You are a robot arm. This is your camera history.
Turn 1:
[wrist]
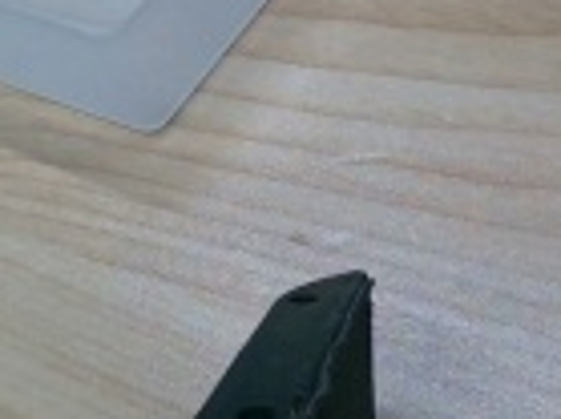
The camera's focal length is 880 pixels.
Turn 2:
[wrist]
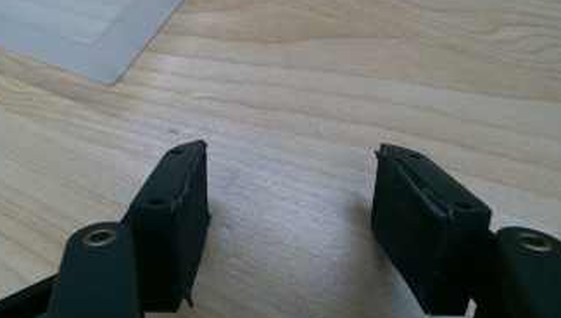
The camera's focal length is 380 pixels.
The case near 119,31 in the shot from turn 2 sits 0.124 m from the camera.
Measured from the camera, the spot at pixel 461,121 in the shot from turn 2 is 0.130 m away.
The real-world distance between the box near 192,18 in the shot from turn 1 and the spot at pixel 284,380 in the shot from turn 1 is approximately 0.082 m.
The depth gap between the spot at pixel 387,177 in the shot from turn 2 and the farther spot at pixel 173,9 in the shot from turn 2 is 0.061 m.
